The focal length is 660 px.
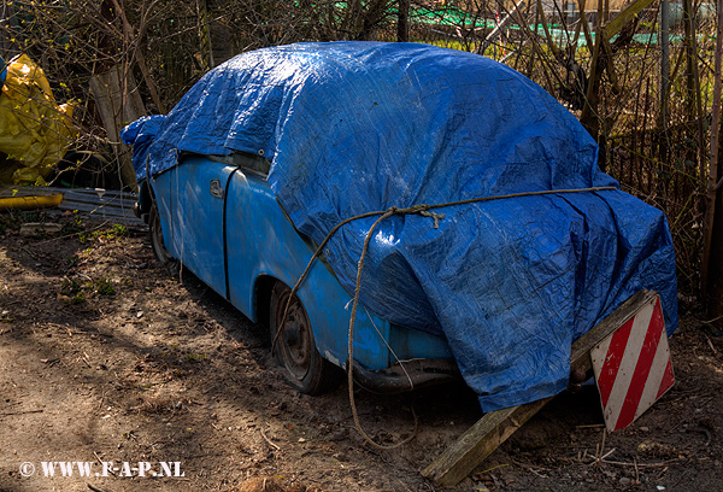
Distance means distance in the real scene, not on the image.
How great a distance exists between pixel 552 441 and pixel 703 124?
2661 mm

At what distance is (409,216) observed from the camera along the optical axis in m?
3.28

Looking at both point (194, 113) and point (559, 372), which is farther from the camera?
point (194, 113)

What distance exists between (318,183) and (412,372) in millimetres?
1121

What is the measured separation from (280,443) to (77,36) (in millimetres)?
6094

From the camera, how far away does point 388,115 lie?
367 centimetres

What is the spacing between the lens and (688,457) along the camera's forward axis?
3275mm

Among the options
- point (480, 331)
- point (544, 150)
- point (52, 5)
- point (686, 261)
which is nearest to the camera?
point (480, 331)

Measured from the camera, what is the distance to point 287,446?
11.4ft

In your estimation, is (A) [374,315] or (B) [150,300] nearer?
(A) [374,315]

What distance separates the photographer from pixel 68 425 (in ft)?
12.0

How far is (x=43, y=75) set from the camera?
27.3 feet

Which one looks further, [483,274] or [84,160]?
[84,160]

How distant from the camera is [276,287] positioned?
4086 mm

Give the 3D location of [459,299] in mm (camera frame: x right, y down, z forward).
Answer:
(457, 250, 3078)

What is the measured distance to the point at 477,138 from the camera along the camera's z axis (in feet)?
11.9

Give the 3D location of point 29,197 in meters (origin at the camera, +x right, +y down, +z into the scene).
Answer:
(-3.82, -0.56, 7.61)

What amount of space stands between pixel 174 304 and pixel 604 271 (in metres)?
3.42

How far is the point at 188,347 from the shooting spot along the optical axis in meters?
4.67

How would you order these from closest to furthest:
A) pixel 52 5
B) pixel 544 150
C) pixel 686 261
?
pixel 544 150 < pixel 686 261 < pixel 52 5

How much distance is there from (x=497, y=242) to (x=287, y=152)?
1.32 m

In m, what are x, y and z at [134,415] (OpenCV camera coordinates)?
(-1.29, 0.96, 3.76)

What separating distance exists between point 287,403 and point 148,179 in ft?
9.12
